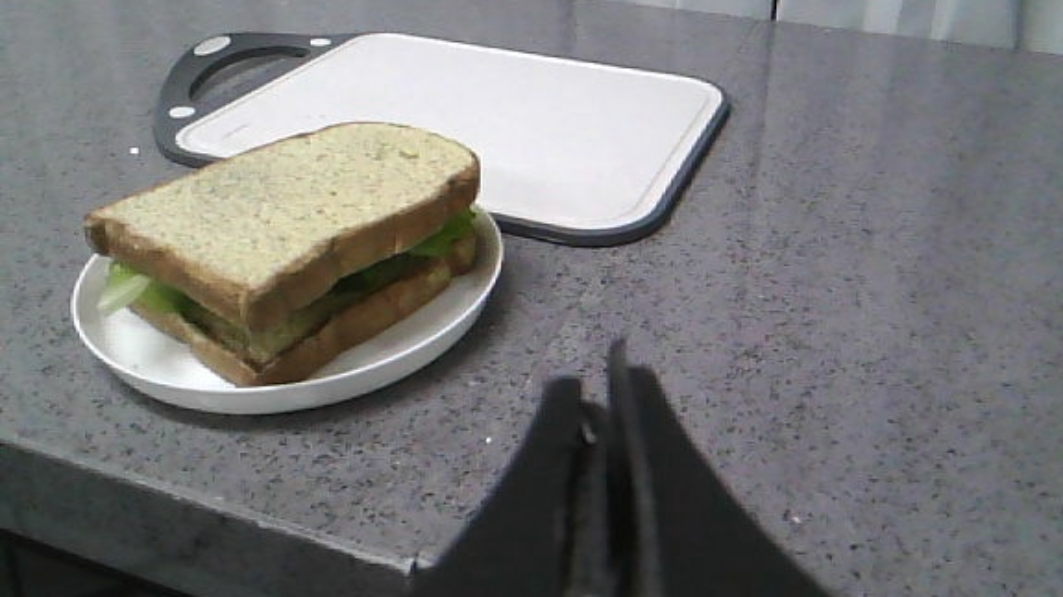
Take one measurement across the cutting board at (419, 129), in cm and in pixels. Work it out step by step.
Real size: about 35.9 cm
Opposite edges: (161, 91), (691, 169)
Size in the image = sqrt((691 - 161)^2 + (169 - 91)^2) = 536 px
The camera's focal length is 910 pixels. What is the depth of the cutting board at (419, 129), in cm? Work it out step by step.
Depth = focal length * real size / size in the image = 910 * 35.9 / 536 = 60.9 cm
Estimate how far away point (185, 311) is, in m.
0.375
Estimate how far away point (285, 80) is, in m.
0.648
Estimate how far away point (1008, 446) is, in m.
0.351
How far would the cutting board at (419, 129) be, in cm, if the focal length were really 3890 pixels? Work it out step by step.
Depth = focal length * real size / size in the image = 3890 * 35.9 / 536 = 260.5 cm
